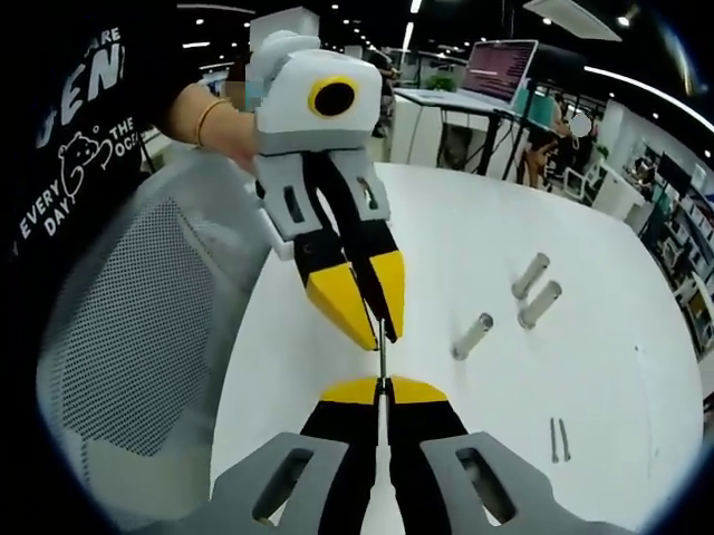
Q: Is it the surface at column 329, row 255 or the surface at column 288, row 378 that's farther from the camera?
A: surface at column 288, row 378
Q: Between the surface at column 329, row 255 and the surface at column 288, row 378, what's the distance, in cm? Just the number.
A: 13.4
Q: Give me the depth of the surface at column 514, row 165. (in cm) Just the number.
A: 167.4
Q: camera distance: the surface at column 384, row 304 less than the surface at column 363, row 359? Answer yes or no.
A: Yes.
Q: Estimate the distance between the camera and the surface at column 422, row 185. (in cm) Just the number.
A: 43.0
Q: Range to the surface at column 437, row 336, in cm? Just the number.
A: 22.1
